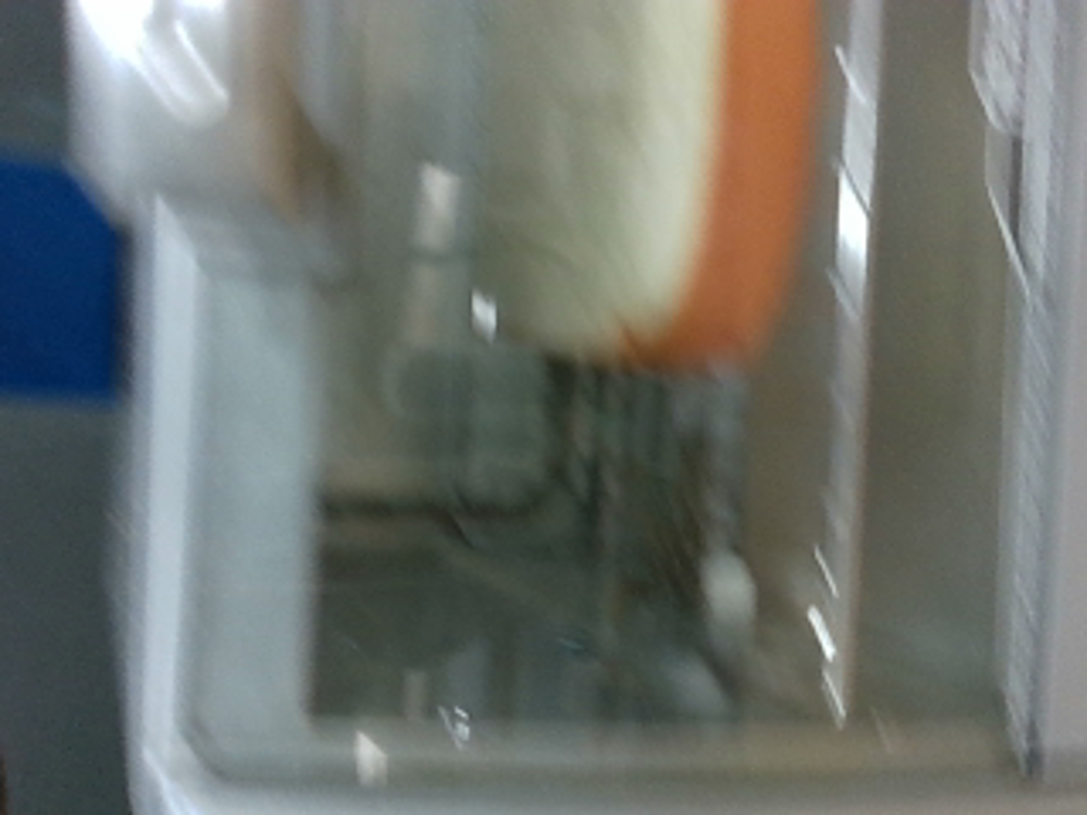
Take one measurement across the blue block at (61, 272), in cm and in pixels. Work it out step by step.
True size ≈ 5.0 cm
Opposite edges: (61, 171), (61, 395)
Apparent size = 395 - 171 = 224 px
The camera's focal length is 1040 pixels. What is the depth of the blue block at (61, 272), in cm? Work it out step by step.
Distance from the camera = focal length * true size / apparent size = 1040 * 5.0 / 224 = 23.2 cm
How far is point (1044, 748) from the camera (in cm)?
20.0
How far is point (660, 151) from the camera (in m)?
0.204
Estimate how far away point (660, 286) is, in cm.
20.5
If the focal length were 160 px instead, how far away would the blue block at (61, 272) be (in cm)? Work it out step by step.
Distance from the camera = focal length * true size / apparent size = 160 * 5.0 / 224 = 3.6 cm
